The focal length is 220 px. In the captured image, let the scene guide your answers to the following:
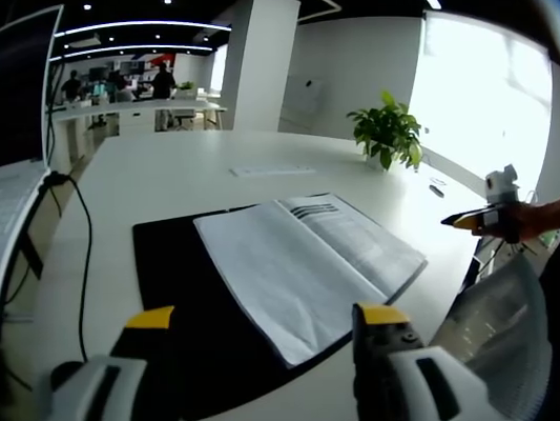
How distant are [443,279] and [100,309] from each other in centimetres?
57.6

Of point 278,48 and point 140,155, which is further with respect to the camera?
point 278,48

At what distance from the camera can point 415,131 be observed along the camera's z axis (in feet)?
2.82

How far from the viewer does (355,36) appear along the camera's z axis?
93.47 inches

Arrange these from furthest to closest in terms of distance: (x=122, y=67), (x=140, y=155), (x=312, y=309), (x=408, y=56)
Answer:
(x=122, y=67) → (x=408, y=56) → (x=140, y=155) → (x=312, y=309)

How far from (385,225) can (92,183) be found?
740 mm

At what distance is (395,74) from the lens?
2.13 meters

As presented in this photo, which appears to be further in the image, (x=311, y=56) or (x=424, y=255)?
(x=311, y=56)

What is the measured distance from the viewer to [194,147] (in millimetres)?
748

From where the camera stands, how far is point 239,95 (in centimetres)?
256.2

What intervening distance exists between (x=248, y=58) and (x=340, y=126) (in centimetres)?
160.6

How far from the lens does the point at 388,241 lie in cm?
42.1

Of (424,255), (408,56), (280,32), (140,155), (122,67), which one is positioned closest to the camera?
(424,255)

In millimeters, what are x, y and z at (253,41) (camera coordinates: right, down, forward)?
(-296, -2173, 2228)

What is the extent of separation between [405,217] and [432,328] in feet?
1.25

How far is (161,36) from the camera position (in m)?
4.20

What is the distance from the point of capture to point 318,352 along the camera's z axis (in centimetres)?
20.6

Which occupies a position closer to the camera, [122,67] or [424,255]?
[424,255]

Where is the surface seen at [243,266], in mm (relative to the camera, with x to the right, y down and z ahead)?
(-51, 80, 303)

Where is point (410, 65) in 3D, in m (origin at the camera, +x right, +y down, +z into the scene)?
(1.645, -1.747, 1.930)

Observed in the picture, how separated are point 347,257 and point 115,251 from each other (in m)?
0.37

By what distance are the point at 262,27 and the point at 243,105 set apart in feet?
3.79

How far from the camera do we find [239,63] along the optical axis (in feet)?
7.84
